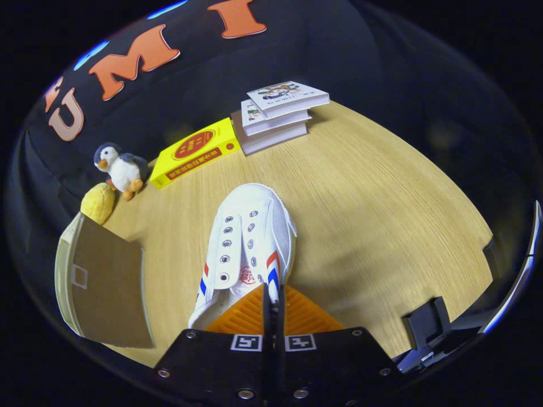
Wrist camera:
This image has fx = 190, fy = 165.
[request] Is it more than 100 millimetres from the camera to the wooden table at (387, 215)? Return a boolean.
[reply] True
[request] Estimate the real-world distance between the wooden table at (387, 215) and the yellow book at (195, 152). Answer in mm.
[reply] Approximately 438 millimetres.
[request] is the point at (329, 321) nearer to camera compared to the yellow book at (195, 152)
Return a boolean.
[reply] True
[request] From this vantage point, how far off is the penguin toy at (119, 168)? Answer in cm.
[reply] Approximately 42.3 centimetres.
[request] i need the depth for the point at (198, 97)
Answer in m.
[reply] Approximately 0.535 metres.
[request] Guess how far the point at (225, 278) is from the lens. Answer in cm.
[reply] Approximately 14.0 centimetres.
